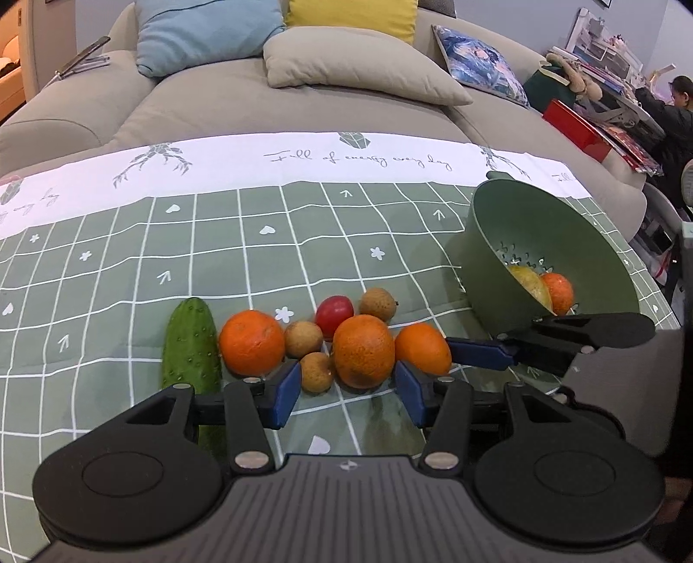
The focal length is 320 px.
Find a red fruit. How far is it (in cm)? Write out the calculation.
Pixel: (335, 309)
Edge pixels: (320, 327), (348, 297)
Size in the image = √((348 − 320)² + (327 − 297)²) = 41 px
Real size ≈ 2.9 cm
Depth = focal length × real size / size in the image = 320 × 2.9 / 41 = 22.6 cm
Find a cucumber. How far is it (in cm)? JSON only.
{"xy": [191, 358], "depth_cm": 17.0}
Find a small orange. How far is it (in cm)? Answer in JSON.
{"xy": [251, 339], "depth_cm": 18.7}
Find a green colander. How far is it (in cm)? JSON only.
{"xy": [518, 223], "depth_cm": 31.9}
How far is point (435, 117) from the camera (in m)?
0.60
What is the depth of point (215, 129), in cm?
42.5
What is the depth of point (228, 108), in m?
0.47
